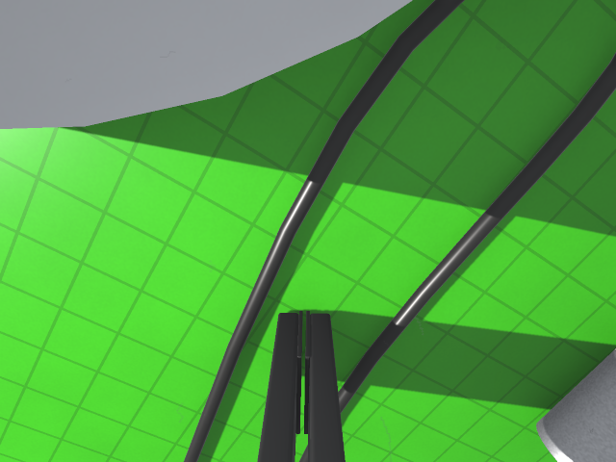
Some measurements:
(1) Which is nearer to us in this shot, the spot at pixel [388, 157] or the spot at pixel [460, 457]?
Solution: the spot at pixel [388, 157]
(2) What distance is the spot at pixel [382, 413] from the camera at?
Solution: about 11.9 cm
(3) What's the distance from my viewpoint to the spot at pixel [290, 387]?
Solution: about 7.4 cm
(4) Camera distance of the spot at pixel [230, 139]?
Solution: about 8.4 cm
(5) How far away from the viewer does the spot at pixel [274, 202] sit?
Solution: about 9.1 cm
(6) Tell me how far into the scene the spot at pixel [83, 448] sits, measured from the camera.
Solution: about 12.0 cm
